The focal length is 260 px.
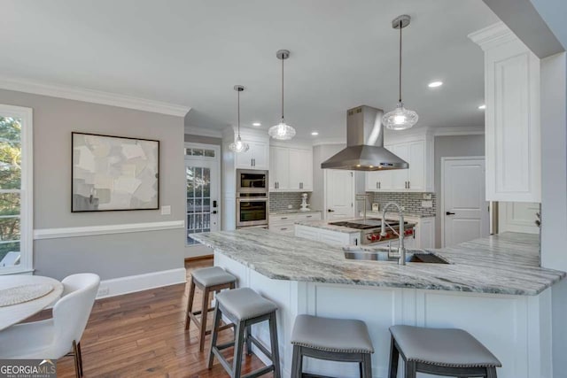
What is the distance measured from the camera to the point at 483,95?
3.28 m

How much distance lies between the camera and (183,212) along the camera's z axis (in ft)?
12.9

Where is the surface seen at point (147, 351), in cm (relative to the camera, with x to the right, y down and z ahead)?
(-116, 139, 223)

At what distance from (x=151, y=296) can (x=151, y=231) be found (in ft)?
2.76

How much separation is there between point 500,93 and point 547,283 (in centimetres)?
124

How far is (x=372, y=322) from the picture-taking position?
164cm

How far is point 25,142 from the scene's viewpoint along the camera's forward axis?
287cm

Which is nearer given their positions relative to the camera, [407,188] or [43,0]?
[43,0]

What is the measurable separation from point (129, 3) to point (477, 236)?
606 centimetres

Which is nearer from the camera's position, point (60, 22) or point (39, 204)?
point (60, 22)

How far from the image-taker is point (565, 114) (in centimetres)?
147

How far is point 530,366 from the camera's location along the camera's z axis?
1.42 metres

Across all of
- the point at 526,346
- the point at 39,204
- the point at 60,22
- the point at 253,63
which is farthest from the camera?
the point at 39,204

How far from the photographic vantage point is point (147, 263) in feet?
11.9

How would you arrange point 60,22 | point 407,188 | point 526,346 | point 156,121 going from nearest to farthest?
point 526,346
point 60,22
point 156,121
point 407,188

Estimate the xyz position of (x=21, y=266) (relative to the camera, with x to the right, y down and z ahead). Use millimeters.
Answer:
(-2854, 850, 2863)

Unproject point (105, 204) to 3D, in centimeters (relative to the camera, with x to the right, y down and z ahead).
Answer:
(-224, 20, 330)

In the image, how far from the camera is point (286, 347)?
1.83 m

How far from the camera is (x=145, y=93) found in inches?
128

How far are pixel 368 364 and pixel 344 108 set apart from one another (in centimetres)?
332

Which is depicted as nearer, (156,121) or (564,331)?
(564,331)

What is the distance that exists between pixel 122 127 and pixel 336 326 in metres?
3.47

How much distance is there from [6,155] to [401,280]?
13.1 feet
